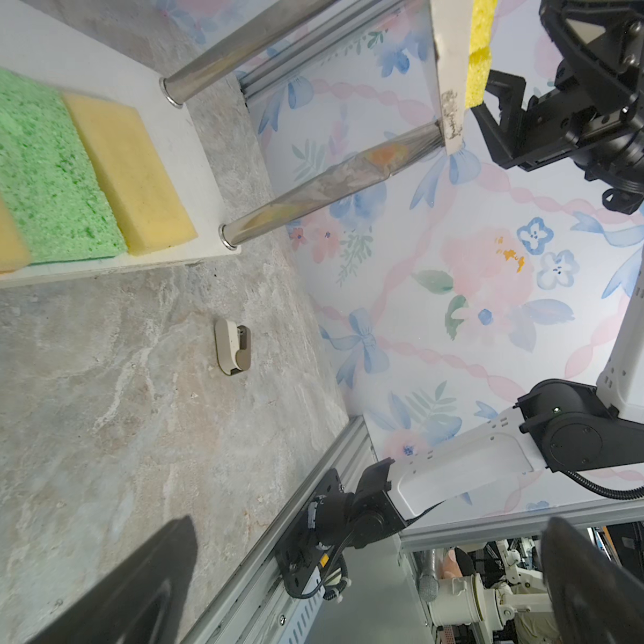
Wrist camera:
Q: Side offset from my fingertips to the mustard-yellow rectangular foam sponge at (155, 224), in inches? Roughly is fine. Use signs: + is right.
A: -7
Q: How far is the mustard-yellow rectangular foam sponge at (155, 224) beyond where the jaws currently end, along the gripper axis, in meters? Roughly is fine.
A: 0.25
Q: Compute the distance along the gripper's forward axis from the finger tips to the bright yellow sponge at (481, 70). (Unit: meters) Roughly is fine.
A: 0.19
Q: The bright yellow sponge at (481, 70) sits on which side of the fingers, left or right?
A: right
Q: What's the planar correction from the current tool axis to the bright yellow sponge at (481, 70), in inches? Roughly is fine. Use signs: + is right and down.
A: (3, -5)
